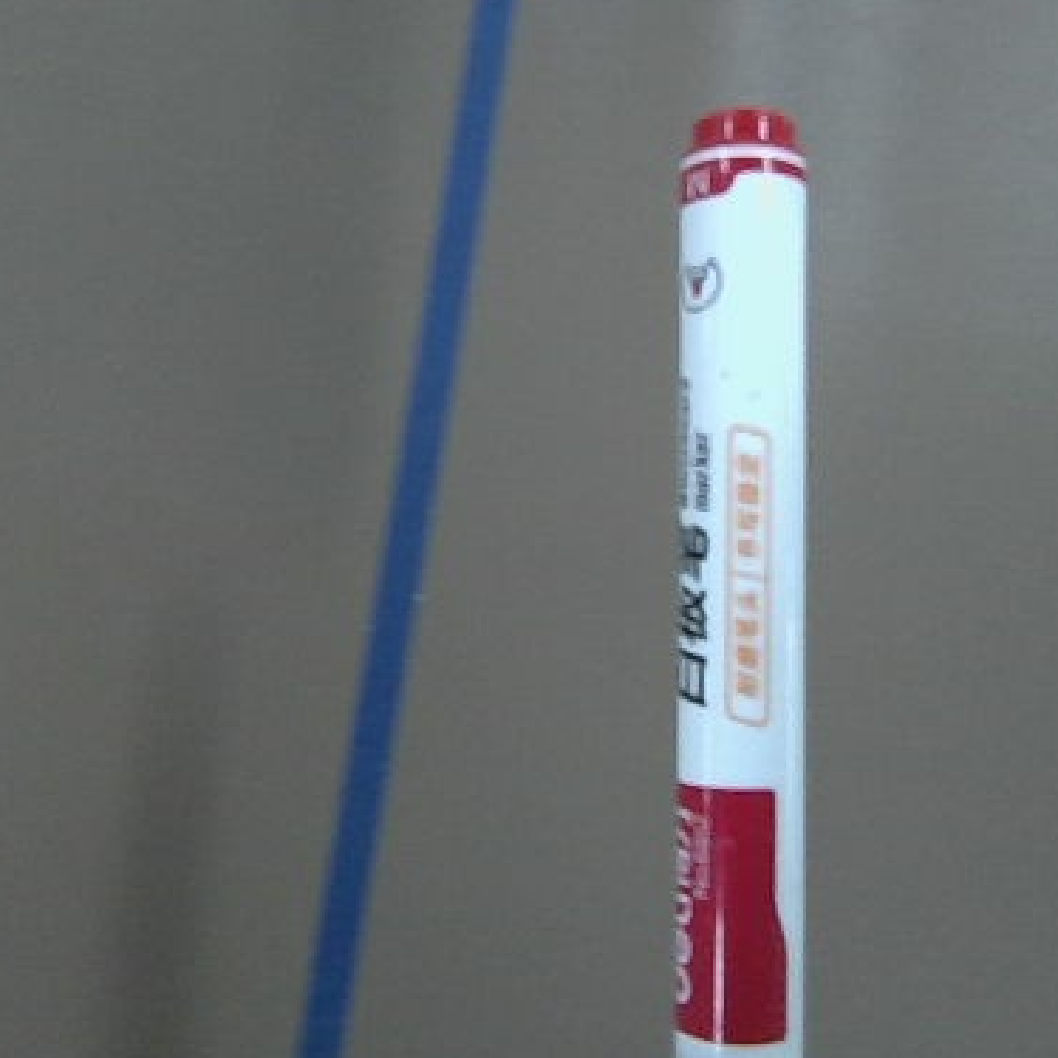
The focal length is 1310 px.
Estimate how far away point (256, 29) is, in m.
0.320
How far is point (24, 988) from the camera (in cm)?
29.2
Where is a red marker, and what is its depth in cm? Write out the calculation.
Position in the image: (739, 821)
Endpoints: (680, 620), (801, 620)
Apparent span = 801 − 680 = 121 px
True span ≈ 1.3 cm
Distance from the camera = focal length × true span / apparent span = 1310 × 1.3 / 121 = 14.1 cm
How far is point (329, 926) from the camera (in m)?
0.300
